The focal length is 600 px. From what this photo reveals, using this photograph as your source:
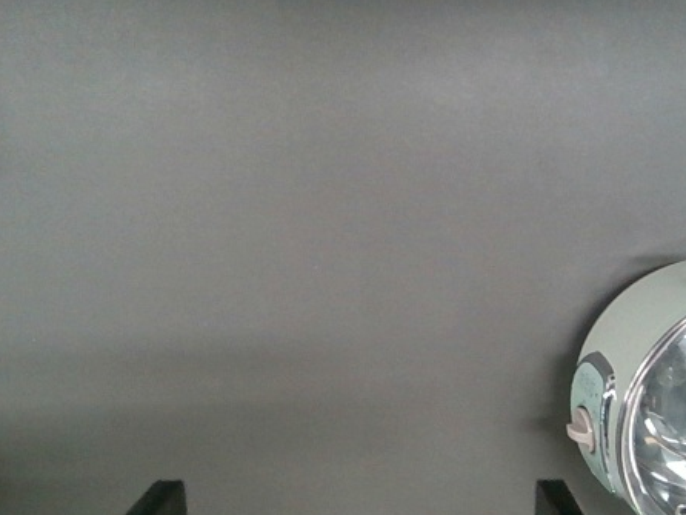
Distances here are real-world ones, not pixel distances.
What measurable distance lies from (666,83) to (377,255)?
305mm

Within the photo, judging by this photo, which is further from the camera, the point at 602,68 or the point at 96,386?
the point at 96,386

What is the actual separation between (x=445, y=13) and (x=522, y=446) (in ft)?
1.382

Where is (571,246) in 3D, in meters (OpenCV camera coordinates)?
(0.216, -0.010, 0.550)

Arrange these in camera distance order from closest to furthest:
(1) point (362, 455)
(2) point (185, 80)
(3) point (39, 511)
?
(2) point (185, 80) → (1) point (362, 455) → (3) point (39, 511)

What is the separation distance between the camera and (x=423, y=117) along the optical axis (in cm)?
54.6

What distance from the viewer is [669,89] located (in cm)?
52.3

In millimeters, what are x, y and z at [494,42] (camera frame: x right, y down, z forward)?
(135, -192, 532)

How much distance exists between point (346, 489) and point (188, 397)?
0.615 feet

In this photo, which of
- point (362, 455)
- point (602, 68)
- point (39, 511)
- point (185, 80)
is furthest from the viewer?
point (39, 511)

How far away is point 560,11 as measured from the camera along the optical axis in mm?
523

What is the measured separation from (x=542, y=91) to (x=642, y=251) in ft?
0.583

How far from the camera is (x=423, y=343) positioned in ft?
1.890

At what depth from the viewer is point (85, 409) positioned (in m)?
0.617

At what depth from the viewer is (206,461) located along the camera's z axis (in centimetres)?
61.3

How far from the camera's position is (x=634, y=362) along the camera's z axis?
0.440 metres

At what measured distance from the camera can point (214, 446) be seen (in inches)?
24.03

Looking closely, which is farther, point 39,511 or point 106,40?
point 39,511

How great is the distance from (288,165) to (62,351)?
0.295 m

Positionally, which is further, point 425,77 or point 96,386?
point 96,386

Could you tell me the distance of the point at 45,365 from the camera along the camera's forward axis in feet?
2.014

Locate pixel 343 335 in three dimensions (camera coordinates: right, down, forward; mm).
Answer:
(1, 77, 582)

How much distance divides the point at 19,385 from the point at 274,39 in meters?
0.427
